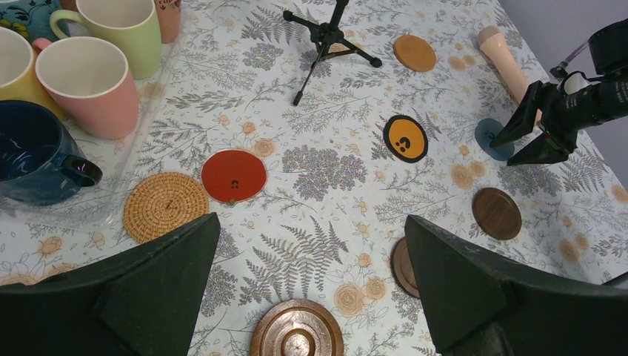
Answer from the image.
the red coaster seen at [234, 170] width across (mm)	85
far object the tripod stand vs the cork coaster seen at [169, 200]	tripod stand
estimated depth of the blue coaster seen at [489, 127] (mm)	602
the tan wooden coaster seen at [297, 329] camera depth (mm)	373
distance between the tan wooden coaster seen at [297, 329] and the cork coaster seen at [169, 200] (mm)	222
